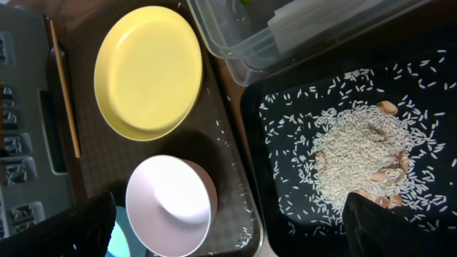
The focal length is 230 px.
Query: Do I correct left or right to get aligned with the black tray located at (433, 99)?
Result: right
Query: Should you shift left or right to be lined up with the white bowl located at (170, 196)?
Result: left
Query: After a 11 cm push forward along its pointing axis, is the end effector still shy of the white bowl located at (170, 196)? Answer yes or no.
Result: yes
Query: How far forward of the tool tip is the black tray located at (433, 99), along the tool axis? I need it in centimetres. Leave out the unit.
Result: 13.2
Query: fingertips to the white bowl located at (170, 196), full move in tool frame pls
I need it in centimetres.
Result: left: 7.8, down: 14.5, forward: 17.5
